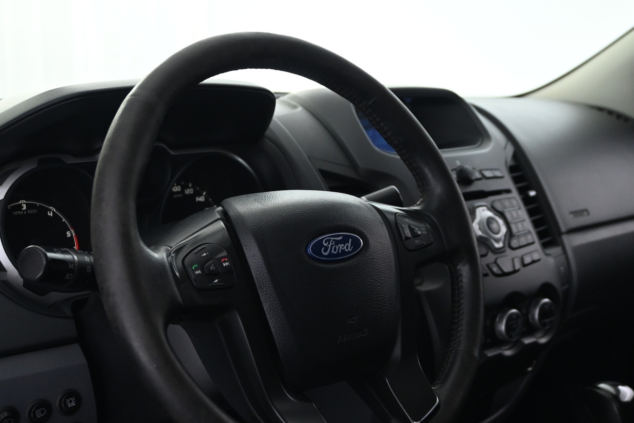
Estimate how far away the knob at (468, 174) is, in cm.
105.8
